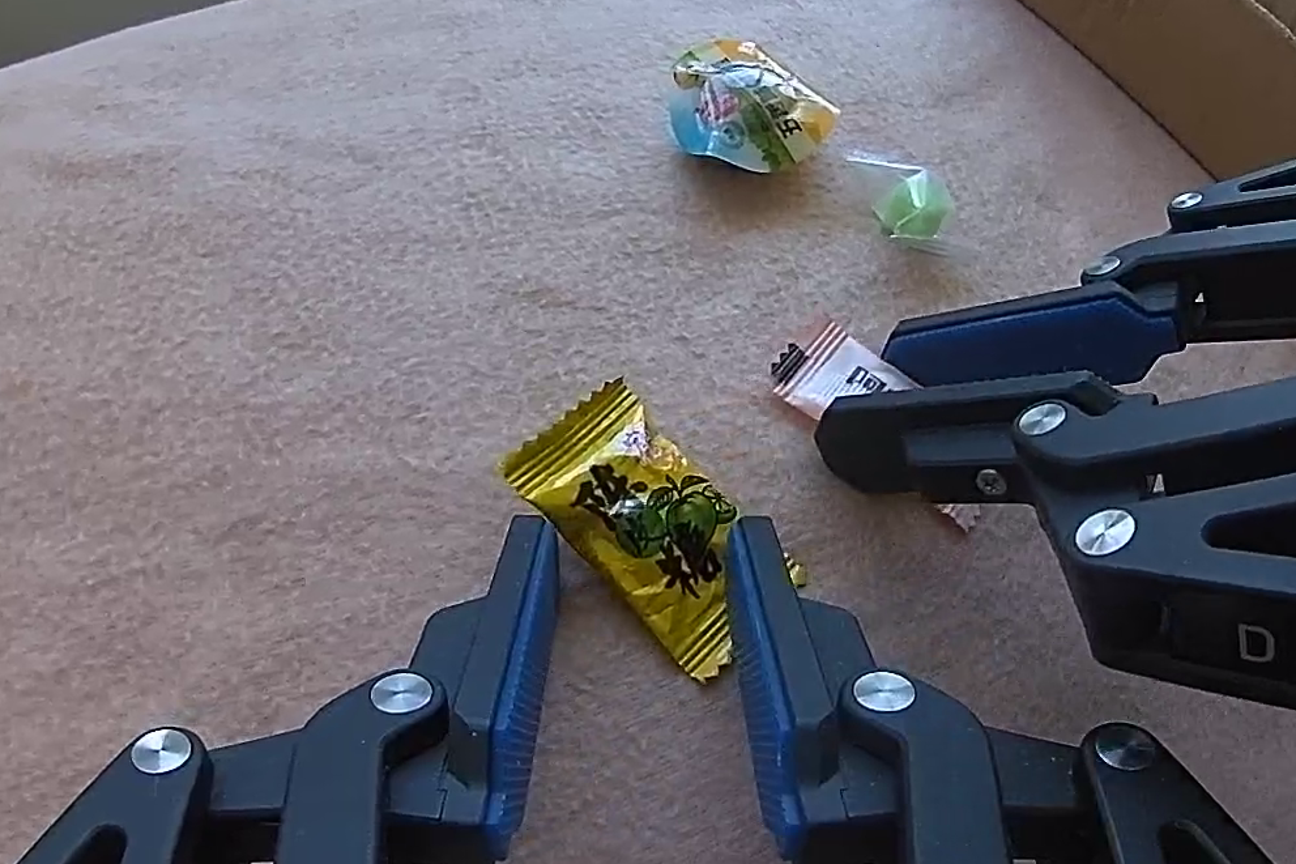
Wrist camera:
object width the yellow-and-blue snack pouch at (746, 107) (centimetres) ... 4.1
spatial distance the pale pink candy packet at (822, 371) to the yellow candy wrapper at (642, 522) (centimetres) ... 4.8
Distance (the yellow-and-blue snack pouch at (746, 107), the open cardboard box at (1155, 16)) (centimetres) ... 16.4
nearer to lens (the yellow-and-blue snack pouch at (746, 107) / the pale pink candy packet at (822, 371)) ... pale pink candy packet
